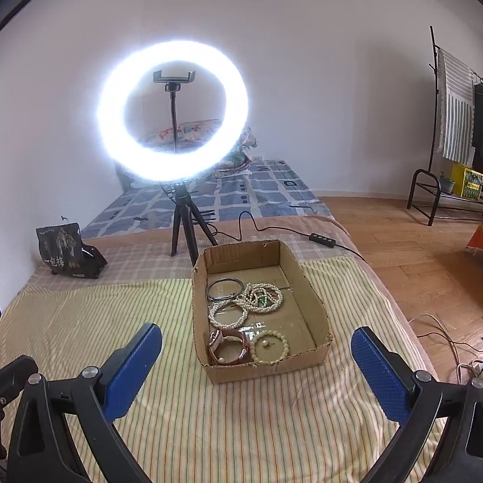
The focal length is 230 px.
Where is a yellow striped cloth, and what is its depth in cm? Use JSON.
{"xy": [317, 423], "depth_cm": 21.8}
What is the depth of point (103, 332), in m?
0.340
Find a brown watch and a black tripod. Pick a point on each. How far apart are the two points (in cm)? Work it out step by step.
Brown watch: pixel (218, 337), depth ~ 31.0 cm
Black tripod: pixel (185, 210), depth ~ 44.2 cm
Difference across the image ~ 22.9 cm
Depth difference = 44.2 - 31.0 = 13.2 cm
Straight-line distance = sqrt(difference across the image**2 + depth difference**2) = sqrt(22.9**2 + 13.2**2) = 26.4 cm
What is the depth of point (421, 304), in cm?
77.3
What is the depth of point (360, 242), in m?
1.201
